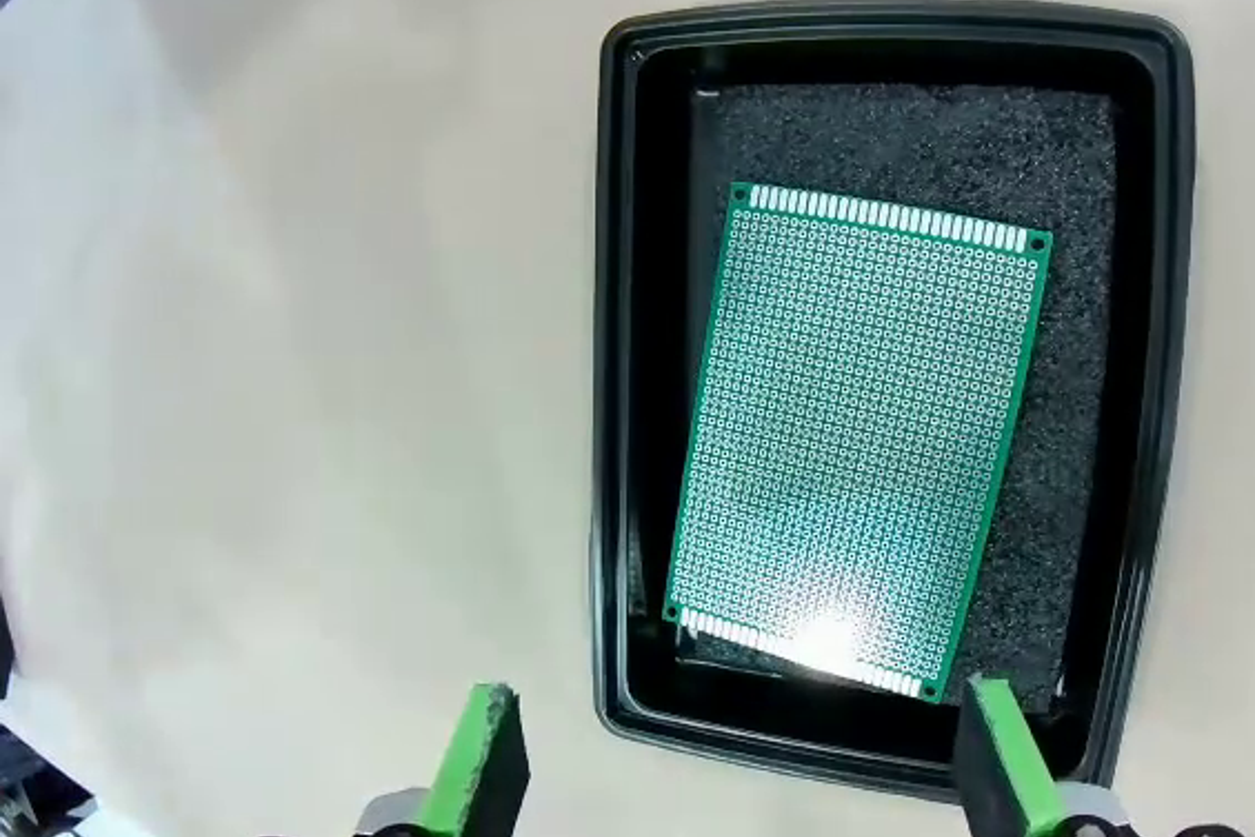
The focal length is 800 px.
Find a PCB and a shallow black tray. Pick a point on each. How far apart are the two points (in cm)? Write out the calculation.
PCB: at (865, 436), depth ≈ 19.6 cm
Shallow black tray: at (627, 371), depth ≈ 19.5 cm
Difference across the image ≈ 6.1 cm
Depth difference = 19.6 - 19.5 = 0.1 cm
Total distance = √(difference across the image² + depth difference²) = √(6.1² + 0.1²) = 6.1 cm
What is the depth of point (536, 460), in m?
0.240
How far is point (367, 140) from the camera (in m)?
0.239
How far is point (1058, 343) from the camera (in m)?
0.176
